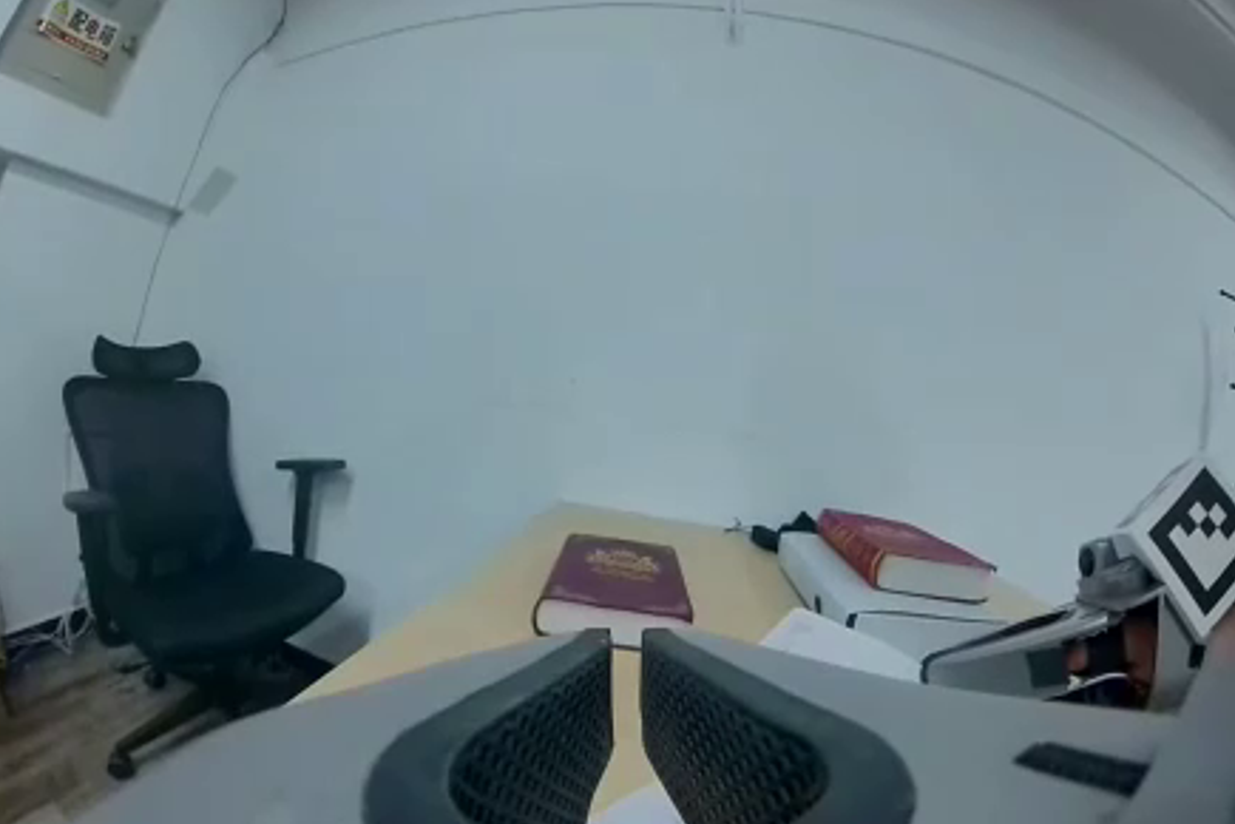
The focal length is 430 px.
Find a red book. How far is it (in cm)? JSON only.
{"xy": [628, 586], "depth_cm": 45.6}
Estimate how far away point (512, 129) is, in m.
0.968
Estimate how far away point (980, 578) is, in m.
0.420
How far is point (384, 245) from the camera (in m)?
1.017
